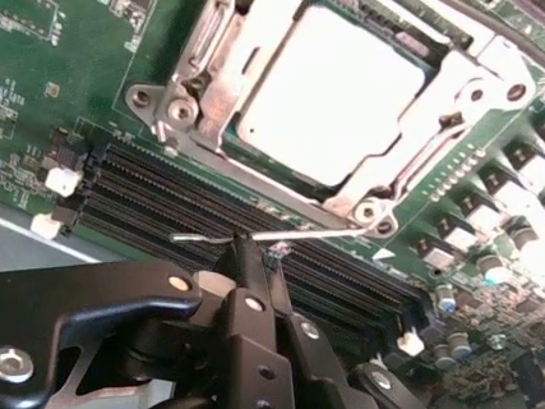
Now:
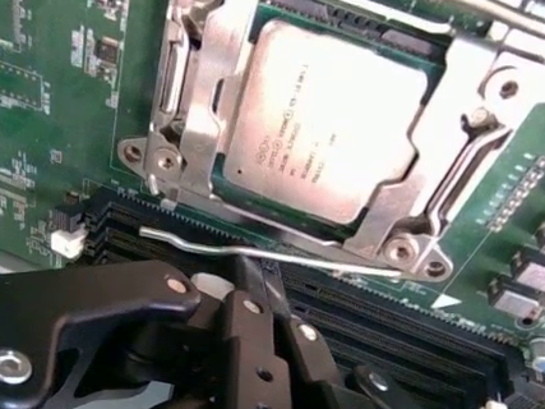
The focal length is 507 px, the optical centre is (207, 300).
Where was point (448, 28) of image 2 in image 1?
[448, 40]
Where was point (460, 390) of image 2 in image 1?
[379, 324]
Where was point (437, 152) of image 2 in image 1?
[415, 136]
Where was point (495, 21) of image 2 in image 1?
[476, 40]
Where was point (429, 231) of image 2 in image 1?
[391, 198]
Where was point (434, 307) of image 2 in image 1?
[374, 258]
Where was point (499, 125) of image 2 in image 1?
[462, 121]
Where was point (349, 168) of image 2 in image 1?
[346, 139]
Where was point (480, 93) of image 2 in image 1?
[457, 95]
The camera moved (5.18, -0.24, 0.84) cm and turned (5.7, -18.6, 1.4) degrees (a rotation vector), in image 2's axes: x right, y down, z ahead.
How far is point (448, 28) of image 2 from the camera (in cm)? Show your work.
Match in image 1: (448, 40)
Lens distortion: small
With the camera's turn undone = (448, 40) rotated by (-5.7, 18.6, -1.4) degrees = (667, 38)
Disparity in x = 667 - 448 = 219 px
Pixels from centre = 667 - 207 = 460 px
Depth = (focal length · move right - pixels from centre · move ahead) / disparity = (507 · 5.18 - 460 · 0.84) / 219 = (2626.26 - 386.4) / 219 = 2239.86 / 219 = 10.2 cm
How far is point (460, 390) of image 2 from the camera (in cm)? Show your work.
Match in image 1: (379, 324)
Lens distortion: small
With the camera's turn undone = (379, 324) rotated by (-5.7, 18.6, -1.4) degrees = (599, 378)
Disparity in x = 599 - 460 = 139 px
Pixels from centre = 599 - 207 = 392 px
Depth = (focal length · move right - pixels from centre · move ahead) / disparity = (507 · 5.18 - 392 · 0.84) / 139 = (2626.26 - 329.28) / 139 = 2296.98 / 139 = 16.5 cm
